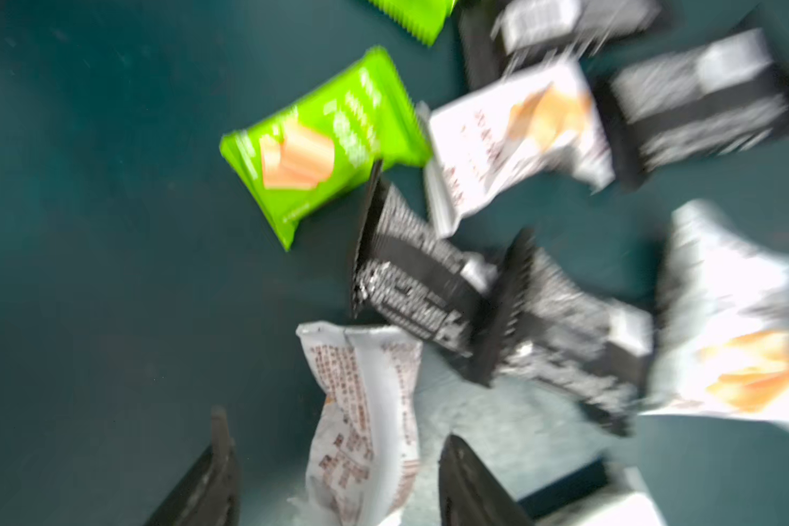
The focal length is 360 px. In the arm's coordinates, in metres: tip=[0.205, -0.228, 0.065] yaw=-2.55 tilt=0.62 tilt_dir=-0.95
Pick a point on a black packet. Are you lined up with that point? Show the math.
Black packet: pixel (715, 98)
Going straight down, the gripper lands at: (344, 417)
Error right in the picture ≈ 0.152 m
Error up in the picture ≈ 0.116 m
Picture right, in the arm's axes = (cos(yaw), sin(yaw)) = (cos(-2.55), sin(-2.55)) = (-0.830, -0.558)
Picture up, in the arm's axes = (-sin(yaw), cos(yaw)) = (0.558, -0.830)
Move = error right × picture right + error up × picture up = 0.152 × (-0.830, -0.558) + 0.116 × (0.558, -0.830) = (-0.061, -0.181) m
New position = tip + move = (0.205, -0.228) + (-0.061, -0.181) = (0.144, -0.409) m
Length of the move = √((-0.061)² + (-0.181)²) = 0.191 m
Lined up (within 0.02 m)? 0.191 ≥ 0.02, so no
